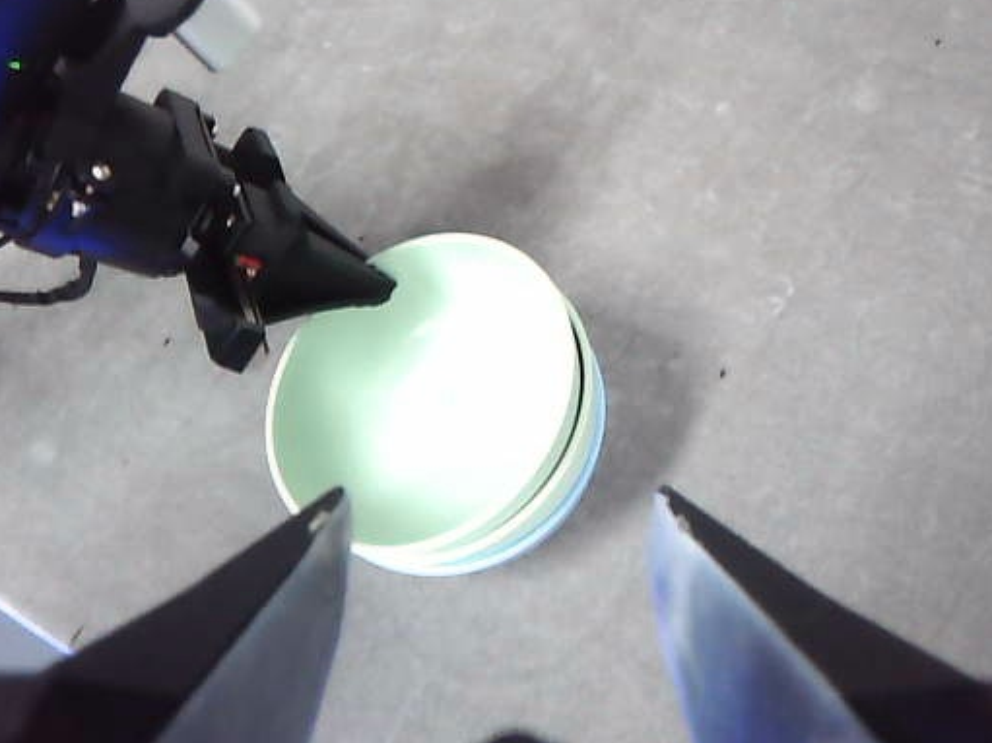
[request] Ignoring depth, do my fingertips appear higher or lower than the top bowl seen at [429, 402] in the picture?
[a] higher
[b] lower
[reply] [b]
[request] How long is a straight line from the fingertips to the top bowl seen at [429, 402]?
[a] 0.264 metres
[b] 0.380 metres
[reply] [a]
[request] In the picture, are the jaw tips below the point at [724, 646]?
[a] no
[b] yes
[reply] [a]
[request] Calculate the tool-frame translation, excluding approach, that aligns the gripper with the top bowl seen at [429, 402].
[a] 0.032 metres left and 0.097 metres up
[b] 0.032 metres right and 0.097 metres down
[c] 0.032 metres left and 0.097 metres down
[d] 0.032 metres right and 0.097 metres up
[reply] [c]
